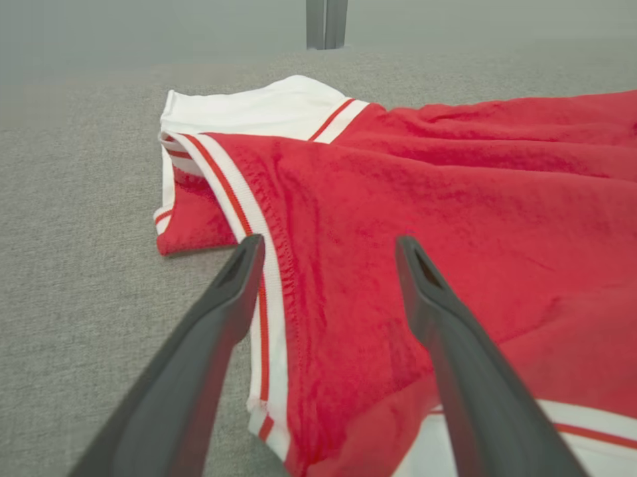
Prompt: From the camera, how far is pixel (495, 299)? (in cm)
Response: It's roughly 15.8 centimetres from the lens.

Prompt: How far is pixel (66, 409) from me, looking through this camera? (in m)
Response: 0.129 metres or so.

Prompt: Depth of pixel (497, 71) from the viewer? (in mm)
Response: Depth: 297 millimetres.

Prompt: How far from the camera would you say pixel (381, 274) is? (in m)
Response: Estimated at 0.161 metres.

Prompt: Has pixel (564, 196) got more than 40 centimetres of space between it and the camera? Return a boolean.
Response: false

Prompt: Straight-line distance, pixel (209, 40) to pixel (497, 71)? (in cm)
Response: I'd say 48.6 centimetres.

